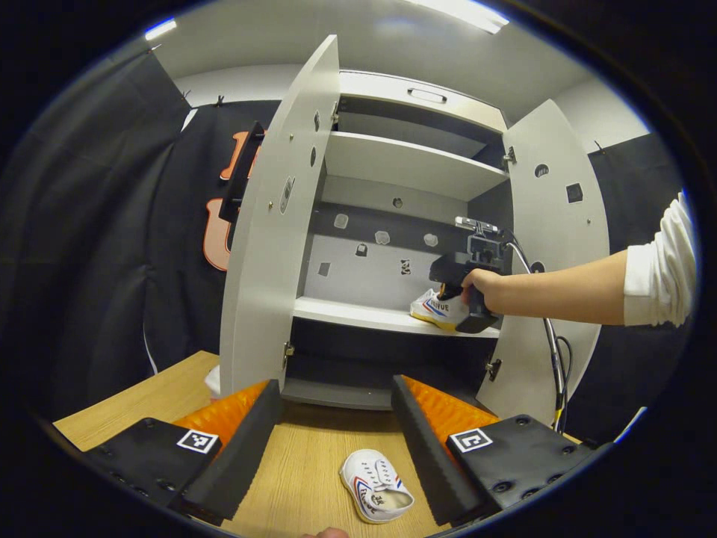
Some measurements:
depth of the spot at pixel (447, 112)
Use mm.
506 mm
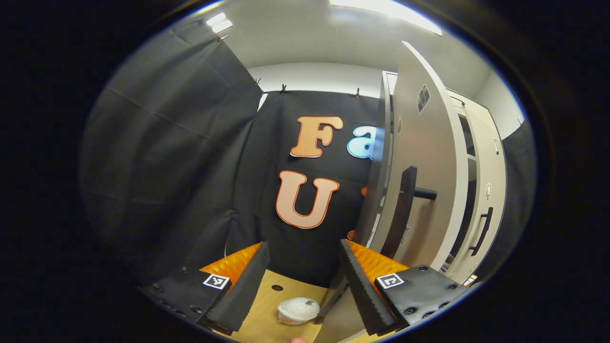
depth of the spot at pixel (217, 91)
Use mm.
590 mm
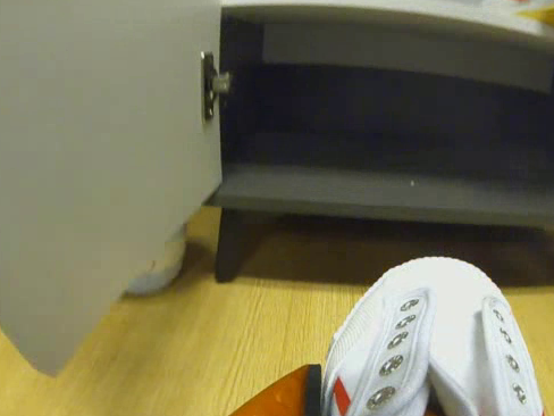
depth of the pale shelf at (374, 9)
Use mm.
258 mm
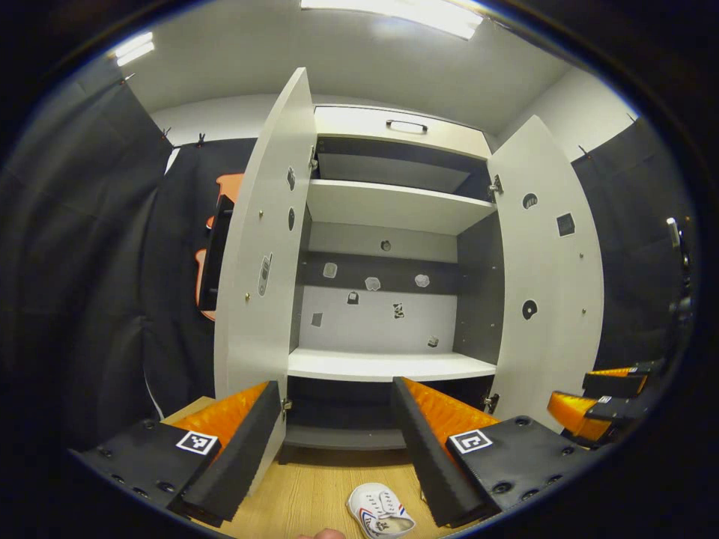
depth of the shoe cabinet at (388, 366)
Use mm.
517 mm
